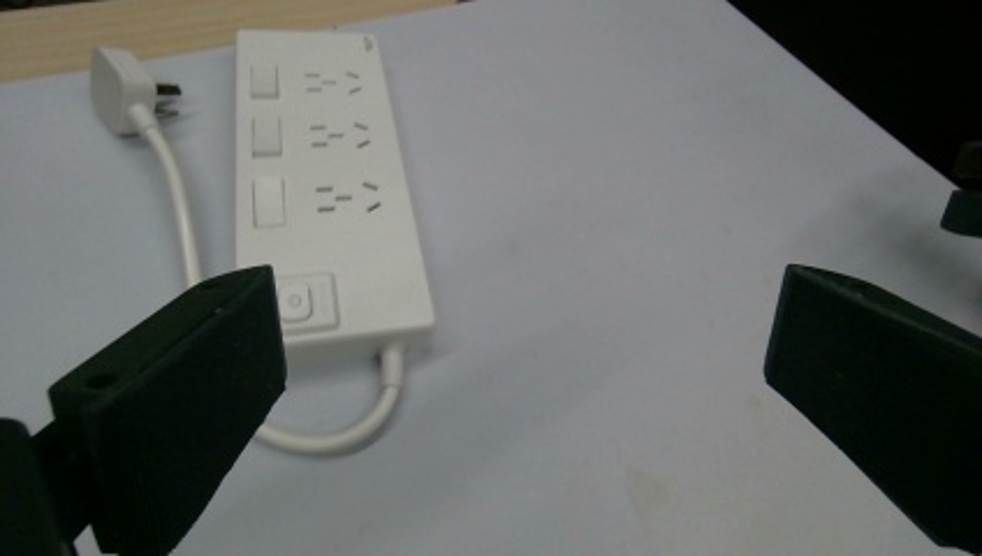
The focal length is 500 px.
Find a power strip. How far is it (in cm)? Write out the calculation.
Pixel: (325, 221)
Edge pixels: (237, 207), (403, 173)
Apparent size = √((403 − 237)² + (207 − 173)²) = 169 px
Actual size ≈ 8.3 cm
Distance from the camera = focal length × actual size / apparent size = 500 × 8.3 / 169 = 24.6 cm
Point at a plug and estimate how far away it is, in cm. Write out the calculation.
Pixel: (123, 86)
Edge pixels: (135, 59), (135, 133)
Apparent size = 133 − 59 = 74 px
Actual size ≈ 3.8 cm
Distance from the camera = focal length × actual size / apparent size = 500 × 3.8 / 74 = 25.7 cm
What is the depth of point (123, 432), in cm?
5.5
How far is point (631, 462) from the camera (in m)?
0.231
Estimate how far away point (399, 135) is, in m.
0.299
